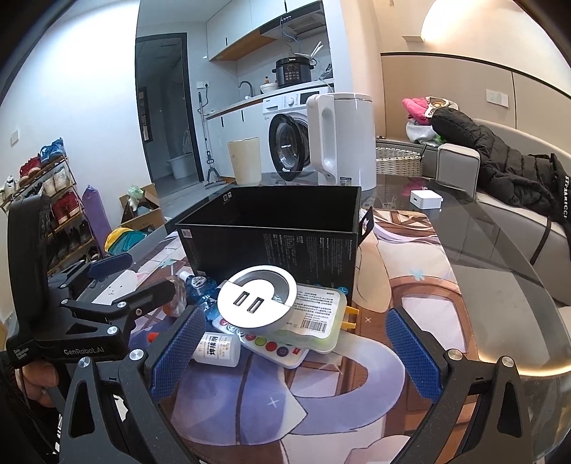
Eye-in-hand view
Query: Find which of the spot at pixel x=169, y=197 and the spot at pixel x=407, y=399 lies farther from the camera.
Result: The more distant is the spot at pixel x=169, y=197.
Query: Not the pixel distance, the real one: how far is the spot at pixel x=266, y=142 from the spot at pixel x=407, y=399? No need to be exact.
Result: Estimated: 1.9 m.
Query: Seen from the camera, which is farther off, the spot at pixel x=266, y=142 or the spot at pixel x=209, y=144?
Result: The spot at pixel x=209, y=144 is deeper.
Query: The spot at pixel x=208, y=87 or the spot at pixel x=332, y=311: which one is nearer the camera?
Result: Closer: the spot at pixel x=332, y=311
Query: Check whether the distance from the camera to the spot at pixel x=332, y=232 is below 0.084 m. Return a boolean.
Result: false
